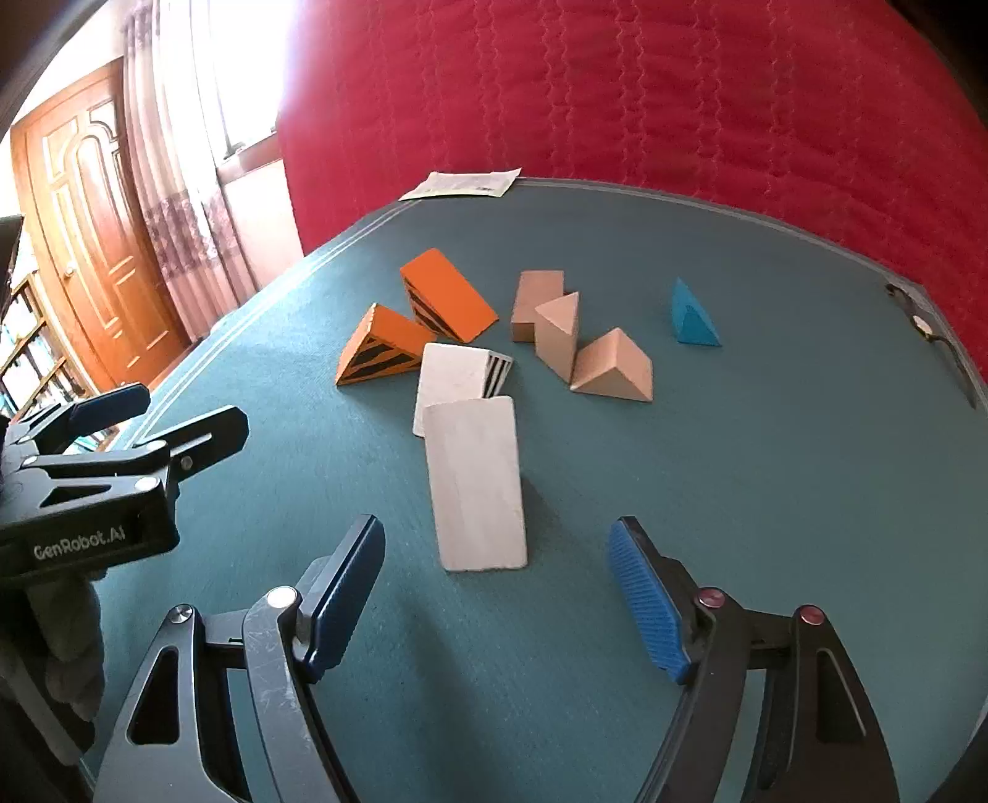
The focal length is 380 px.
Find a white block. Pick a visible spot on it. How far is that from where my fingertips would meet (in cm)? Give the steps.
Where the fingertips would meet: pixel (496, 522), depth ≈ 12.9 cm
White block: pixel (471, 441), depth ≈ 12.0 cm
Ahead = object depth − fingertip depth = 12.0 − 12.9 = -0.9 cm
Right of the fingertips ≈ -0.8 cm
Down from the fingertips ≈ -2.9 cm
Total distance = √(ahead² + right² + down²) = √((-0.9)² + (-0.8)² + (-2.9)²) = 3.1 cm
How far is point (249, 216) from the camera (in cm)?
128.4
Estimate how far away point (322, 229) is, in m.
0.70
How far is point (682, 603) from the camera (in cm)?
7.0
